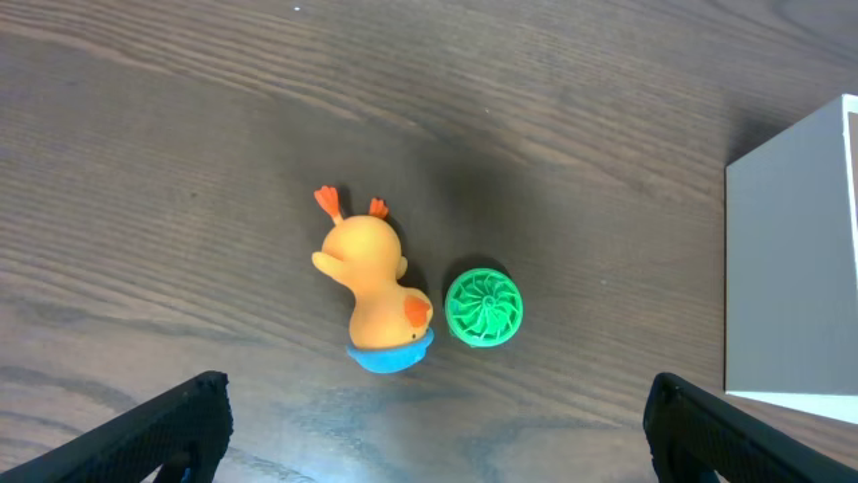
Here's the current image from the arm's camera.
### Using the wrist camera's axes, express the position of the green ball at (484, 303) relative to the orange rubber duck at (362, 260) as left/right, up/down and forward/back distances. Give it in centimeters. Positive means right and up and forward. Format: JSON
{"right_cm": 7.7, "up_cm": -2.8, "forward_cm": 1.4}

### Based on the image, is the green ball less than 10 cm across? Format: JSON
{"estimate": true}

